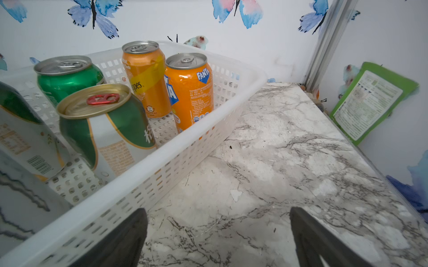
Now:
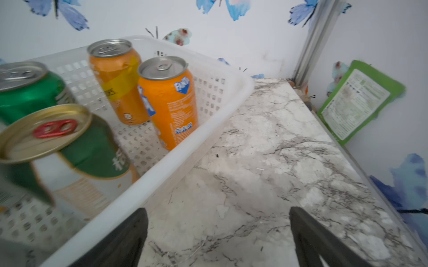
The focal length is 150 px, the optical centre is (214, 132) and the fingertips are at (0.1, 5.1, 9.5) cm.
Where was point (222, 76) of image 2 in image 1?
[237, 72]
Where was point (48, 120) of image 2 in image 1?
[97, 94]
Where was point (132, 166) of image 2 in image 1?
[156, 145]
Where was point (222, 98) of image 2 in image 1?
[236, 92]
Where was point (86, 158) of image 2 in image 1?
[124, 126]
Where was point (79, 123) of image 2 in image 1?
[120, 96]
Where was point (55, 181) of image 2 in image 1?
[102, 138]
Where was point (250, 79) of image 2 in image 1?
[262, 72]
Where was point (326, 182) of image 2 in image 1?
[339, 175]
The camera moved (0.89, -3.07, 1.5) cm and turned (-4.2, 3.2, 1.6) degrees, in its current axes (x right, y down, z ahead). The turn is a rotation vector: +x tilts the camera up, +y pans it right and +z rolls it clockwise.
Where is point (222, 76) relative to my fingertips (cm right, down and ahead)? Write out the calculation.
Match in image 1: (237, 72)
Lens distortion: small
With the camera's turn undone = (237, 72) rotated by (4.2, -3.2, -1.6) degrees = (227, 59)
Disparity in y = 59 - 76 = -17 px
Pixels from centre = 59 - 132 = -73 px
Depth = (focal length * move down - pixels from centre * move ahead) / disparity = (150 * (-3.07) - (-73) * 1.5) / (-17) = (-460.5 - (-109.5)) / (-17) = -351 / (-17) = 20.6 cm
Right of the camera ~ 1.0 cm
Down from the camera ~ -7.3 cm
Offset = (right, down, depth) - fingertips = (1.0, -7.3, 20.6) - (0.1, 5.1, 9.5) = (0.9, -12.4, 11.1) cm
Between the fingers? no
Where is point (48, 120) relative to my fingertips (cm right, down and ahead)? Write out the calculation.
Match in image 1: (97, 94)
Lens distortion: small
With the camera's turn undone = (97, 94) rotated by (4.2, -3.2, -1.6) degrees = (79, 84)
Disparity in y = 84 - 120 = -36 px
Pixels from centre = 84 - 132 = -48 px
Depth = (focal length * move down - pixels from centre * move ahead) / disparity = (150 * (-3.07) - (-48) * 1.5) / (-36) = (-460.5 - (-72)) / (-36) = -388.5 / (-36) = 10.8 cm
Right of the camera = (x - centre x) * depth / focal length = (48 - 214) * 10.8 / 150 = -12.0 cm
Down from the camera = (y - centre y) * depth / focal length = (120 - 132) * 10.8 / 150 = -0.9 cm
Offset = (right, down, depth) - fingertips = (-12.0, -0.9, 10.8) - (0.1, 5.1, 9.5) = (-12.1, -6.0, 1.3) cm
Between the fingers? no
